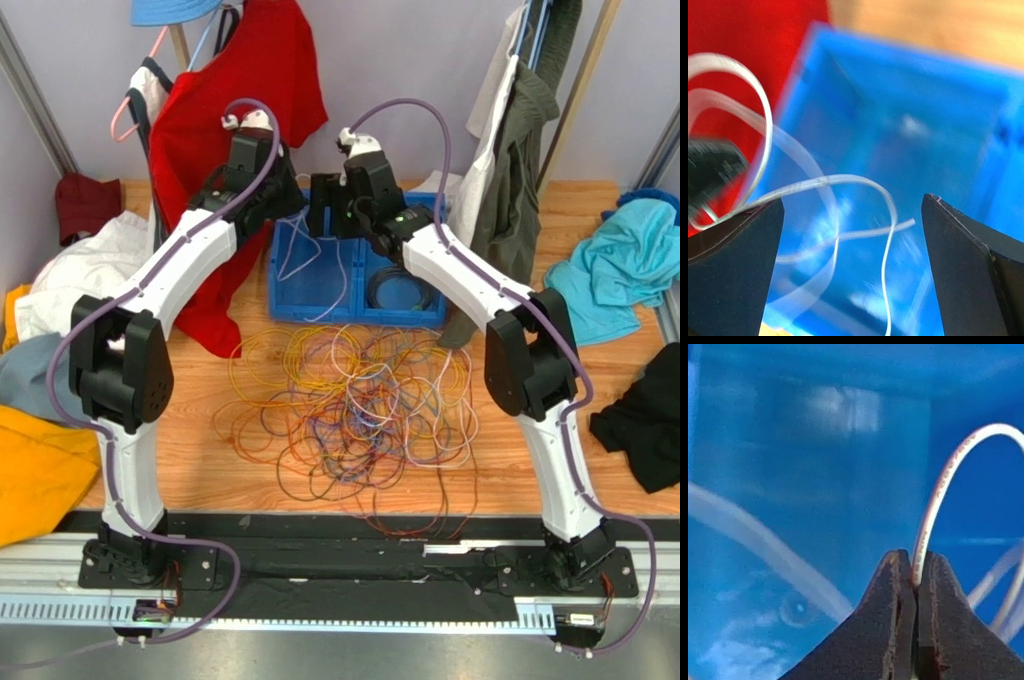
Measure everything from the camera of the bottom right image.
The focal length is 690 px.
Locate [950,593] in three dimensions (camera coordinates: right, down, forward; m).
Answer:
(0.016, 0.013, 0.115)

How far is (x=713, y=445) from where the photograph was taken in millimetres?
326

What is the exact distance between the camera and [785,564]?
0.334m

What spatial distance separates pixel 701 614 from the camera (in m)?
0.319

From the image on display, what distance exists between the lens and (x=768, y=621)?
32.9cm

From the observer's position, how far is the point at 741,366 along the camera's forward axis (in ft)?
1.063

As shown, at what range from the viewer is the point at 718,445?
1.071 ft

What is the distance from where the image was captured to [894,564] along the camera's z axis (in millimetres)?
134

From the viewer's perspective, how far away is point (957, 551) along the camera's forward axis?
0.322 metres

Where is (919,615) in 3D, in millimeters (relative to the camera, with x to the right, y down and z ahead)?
(10, 16, 106)

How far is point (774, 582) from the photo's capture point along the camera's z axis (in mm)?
332

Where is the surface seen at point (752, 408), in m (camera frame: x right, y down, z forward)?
(-0.048, -0.050, 0.332)

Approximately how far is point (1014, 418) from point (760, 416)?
12.3cm
